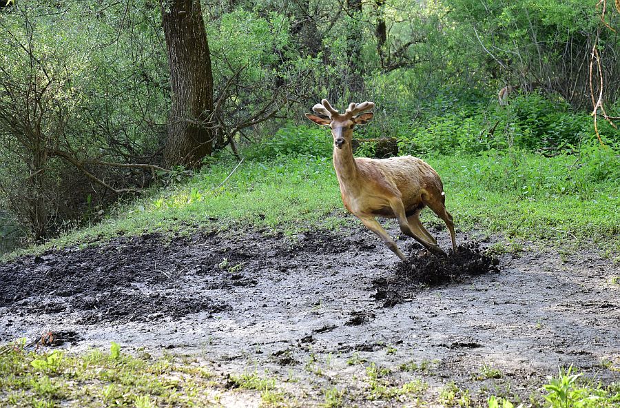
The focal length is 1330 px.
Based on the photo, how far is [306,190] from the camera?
26.1 metres

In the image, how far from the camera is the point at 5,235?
32.4m

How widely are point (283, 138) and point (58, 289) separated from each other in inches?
788

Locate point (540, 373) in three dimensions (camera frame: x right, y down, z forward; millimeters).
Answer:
(1566, 1149, 9031)

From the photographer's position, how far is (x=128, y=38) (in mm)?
33562

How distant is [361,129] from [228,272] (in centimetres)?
2213

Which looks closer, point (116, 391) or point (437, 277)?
point (116, 391)

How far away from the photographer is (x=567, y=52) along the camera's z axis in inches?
1460

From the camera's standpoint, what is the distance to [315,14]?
1788 inches

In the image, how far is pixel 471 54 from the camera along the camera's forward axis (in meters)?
41.3

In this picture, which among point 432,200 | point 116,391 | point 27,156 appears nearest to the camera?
point 116,391

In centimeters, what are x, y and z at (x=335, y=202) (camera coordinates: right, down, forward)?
(45, -2, 2334)

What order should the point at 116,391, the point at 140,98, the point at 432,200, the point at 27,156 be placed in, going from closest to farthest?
the point at 116,391, the point at 432,200, the point at 27,156, the point at 140,98

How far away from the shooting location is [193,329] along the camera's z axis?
12.0m

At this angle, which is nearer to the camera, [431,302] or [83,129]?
[431,302]

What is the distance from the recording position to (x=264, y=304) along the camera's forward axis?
1372 centimetres

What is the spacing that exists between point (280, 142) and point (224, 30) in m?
4.01

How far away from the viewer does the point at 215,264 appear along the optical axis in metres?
17.4

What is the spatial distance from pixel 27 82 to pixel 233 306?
12816 millimetres

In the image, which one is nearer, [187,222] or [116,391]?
[116,391]

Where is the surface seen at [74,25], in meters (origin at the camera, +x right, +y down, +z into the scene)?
(-5.36, -4.04, 30.17)

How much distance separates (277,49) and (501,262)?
87.7 feet

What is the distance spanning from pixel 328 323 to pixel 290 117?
2852cm
